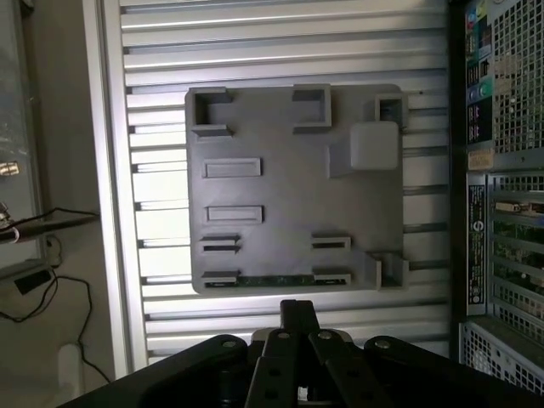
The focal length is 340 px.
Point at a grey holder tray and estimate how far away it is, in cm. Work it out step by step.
Location: (295, 166)
Endpoints: (190, 192), (402, 185)
Span in the image = √((402 − 190)² + (192 − 185)²) = 212 px
True span ≈ 21.5 cm
Depth = focal length × true span ÷ span in the image = 340 × 21.5 ÷ 212 = 34.5 cm
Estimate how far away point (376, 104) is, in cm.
29.5
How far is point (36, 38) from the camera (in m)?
1.165
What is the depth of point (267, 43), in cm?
33.8
